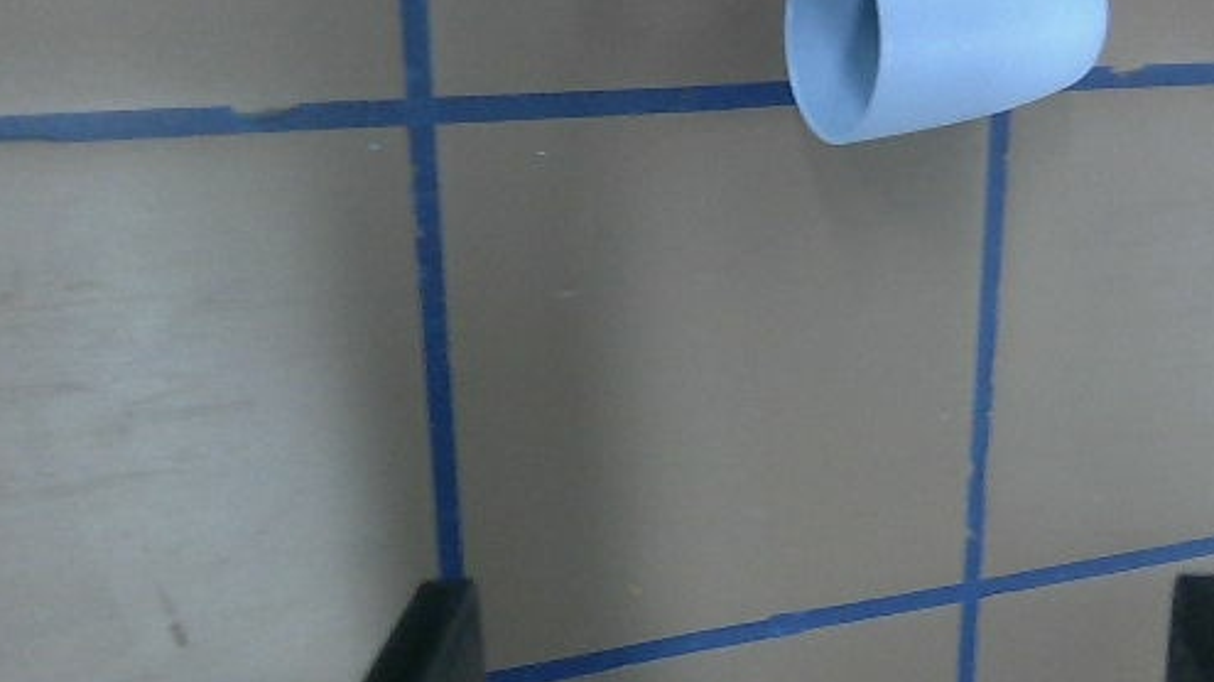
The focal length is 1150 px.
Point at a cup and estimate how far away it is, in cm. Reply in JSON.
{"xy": [920, 28], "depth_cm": 38.9}
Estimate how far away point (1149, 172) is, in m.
0.521
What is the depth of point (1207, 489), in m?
0.578
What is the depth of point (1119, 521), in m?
0.565
